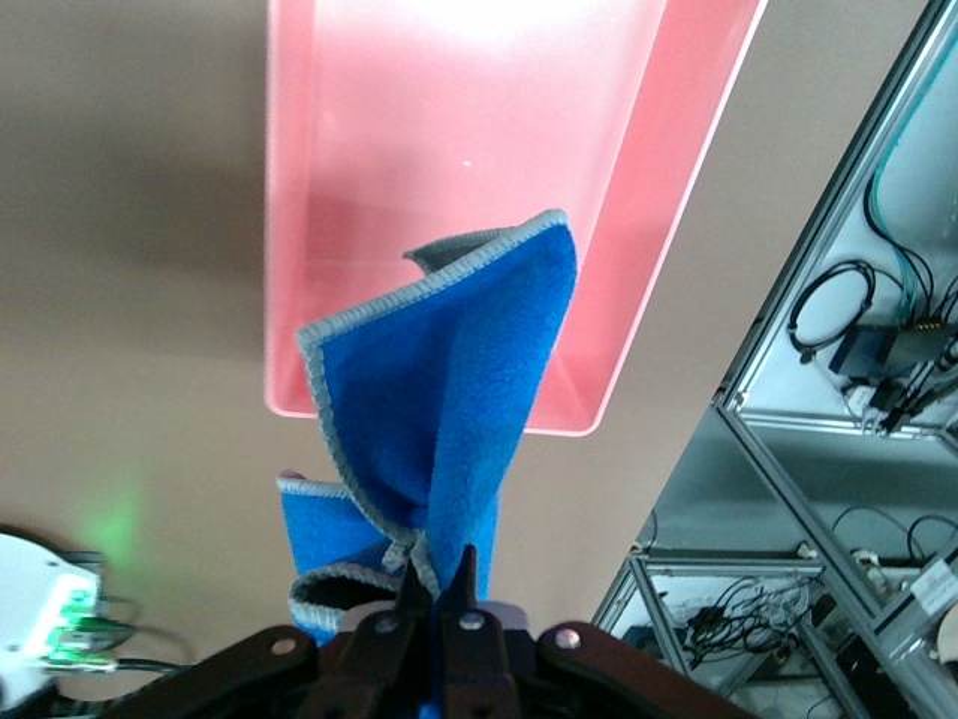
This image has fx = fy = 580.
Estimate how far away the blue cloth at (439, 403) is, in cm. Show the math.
Physical span ≈ 5.5 cm
Edges: (310, 388), (526, 414)
Span in the image = √((526 - 310)² + (414 - 388)²) = 218 px
Depth = focal length · physical span / span in the image = 580 · 5.5 / 218 = 14.6 cm
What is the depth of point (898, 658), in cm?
107.9
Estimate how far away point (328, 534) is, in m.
0.204
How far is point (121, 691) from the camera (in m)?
0.730
